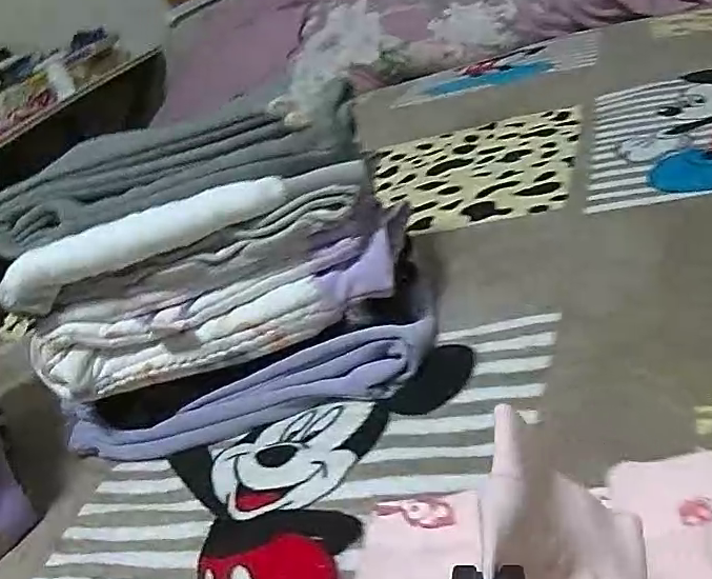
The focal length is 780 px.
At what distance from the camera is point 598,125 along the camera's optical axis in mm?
747

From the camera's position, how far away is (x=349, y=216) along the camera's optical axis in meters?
0.47

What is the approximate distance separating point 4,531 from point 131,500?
3.99 inches

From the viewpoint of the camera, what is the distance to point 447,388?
429 millimetres

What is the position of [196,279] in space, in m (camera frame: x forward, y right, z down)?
(0.473, -0.098, -0.008)

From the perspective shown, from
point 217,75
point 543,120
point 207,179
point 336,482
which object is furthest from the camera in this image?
point 217,75

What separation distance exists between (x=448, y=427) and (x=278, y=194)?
0.17 metres

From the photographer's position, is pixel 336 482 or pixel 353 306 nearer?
pixel 336 482

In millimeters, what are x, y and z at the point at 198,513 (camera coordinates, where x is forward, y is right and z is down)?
(424, -92, 123)

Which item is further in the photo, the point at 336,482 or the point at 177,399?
the point at 177,399

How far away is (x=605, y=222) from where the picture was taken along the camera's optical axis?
1.788ft

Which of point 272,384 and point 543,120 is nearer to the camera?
point 272,384

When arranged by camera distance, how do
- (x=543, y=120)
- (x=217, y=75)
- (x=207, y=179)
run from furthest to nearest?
(x=217, y=75), (x=543, y=120), (x=207, y=179)

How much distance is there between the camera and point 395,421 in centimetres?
42.0

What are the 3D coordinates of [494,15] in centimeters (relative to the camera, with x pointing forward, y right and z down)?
(122.3, 21.3, -45.7)

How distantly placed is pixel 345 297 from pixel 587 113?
453mm

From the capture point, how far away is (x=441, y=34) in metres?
1.25

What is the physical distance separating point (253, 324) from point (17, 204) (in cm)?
18.5

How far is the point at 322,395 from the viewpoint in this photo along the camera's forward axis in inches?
18.31

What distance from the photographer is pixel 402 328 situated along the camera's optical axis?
45.3 cm

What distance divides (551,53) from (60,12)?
56.08 inches

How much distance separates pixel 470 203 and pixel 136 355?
0.32m

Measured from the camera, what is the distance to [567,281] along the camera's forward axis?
487 millimetres
